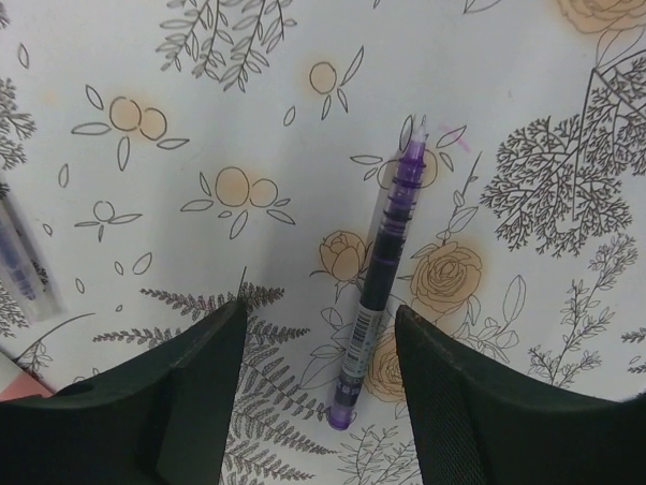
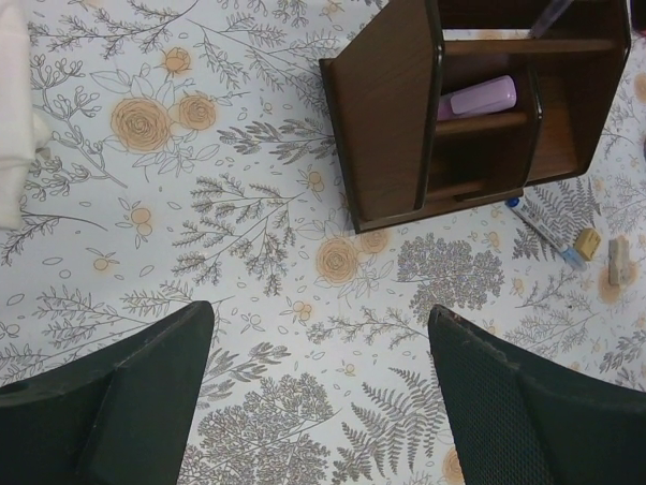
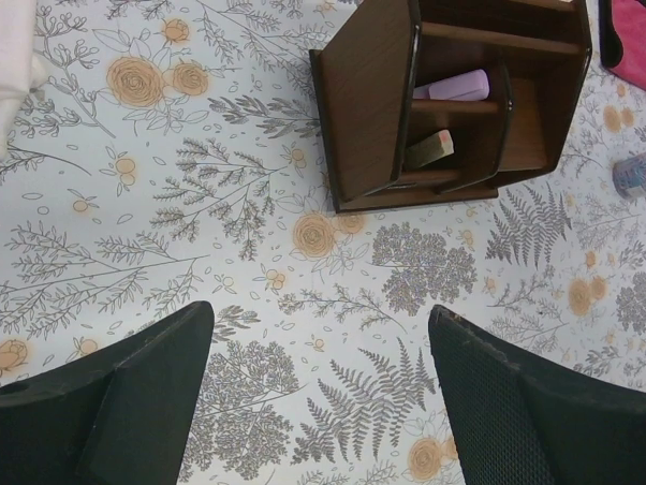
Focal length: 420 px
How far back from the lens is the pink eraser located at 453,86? 0.327 metres
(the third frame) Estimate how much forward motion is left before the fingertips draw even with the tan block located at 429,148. 0.224 metres
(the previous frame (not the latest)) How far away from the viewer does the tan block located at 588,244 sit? 0.473 metres
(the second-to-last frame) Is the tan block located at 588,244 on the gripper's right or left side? Right
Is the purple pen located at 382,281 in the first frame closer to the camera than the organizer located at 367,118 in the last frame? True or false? True
